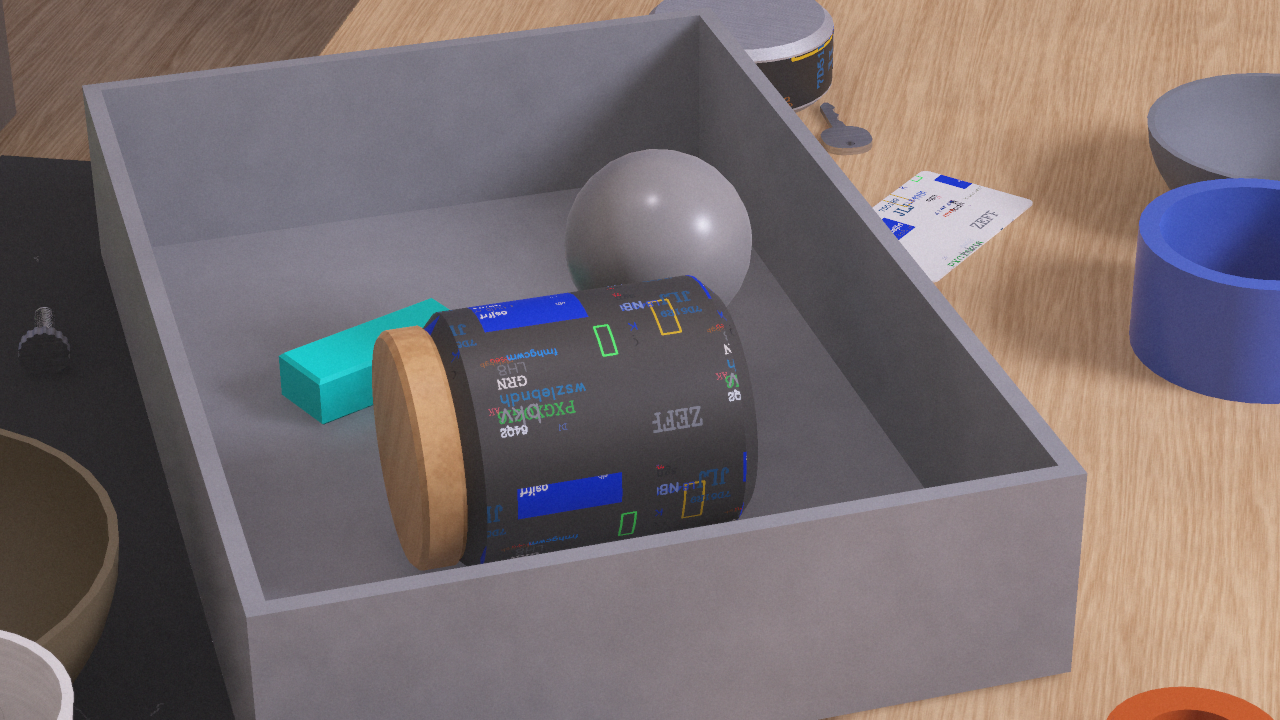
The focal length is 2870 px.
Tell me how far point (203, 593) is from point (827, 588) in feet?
0.696

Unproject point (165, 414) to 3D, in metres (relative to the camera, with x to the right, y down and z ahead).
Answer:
(-0.162, 0.019, 0.982)

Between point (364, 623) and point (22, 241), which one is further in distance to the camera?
point (22, 241)

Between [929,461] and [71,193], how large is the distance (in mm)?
420

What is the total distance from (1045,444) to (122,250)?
0.363 meters

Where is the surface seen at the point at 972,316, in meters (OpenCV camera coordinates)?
(0.130, -0.017, 1.125)

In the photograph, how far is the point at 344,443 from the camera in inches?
40.79

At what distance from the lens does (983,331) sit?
1.114m

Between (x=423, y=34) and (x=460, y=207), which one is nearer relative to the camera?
(x=460, y=207)

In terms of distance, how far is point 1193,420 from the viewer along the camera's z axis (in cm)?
105.6

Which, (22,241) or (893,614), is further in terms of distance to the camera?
(22,241)

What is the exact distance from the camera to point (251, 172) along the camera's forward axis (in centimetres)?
116.5

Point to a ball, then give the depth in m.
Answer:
[658, 224], 0.991 m

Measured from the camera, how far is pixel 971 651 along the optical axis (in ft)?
2.959

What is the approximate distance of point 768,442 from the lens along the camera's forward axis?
1034mm

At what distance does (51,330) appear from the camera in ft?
3.538

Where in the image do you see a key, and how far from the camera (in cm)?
(843,135), 125.9 cm

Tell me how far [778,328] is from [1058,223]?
0.154 m

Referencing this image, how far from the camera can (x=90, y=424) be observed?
1.055 metres
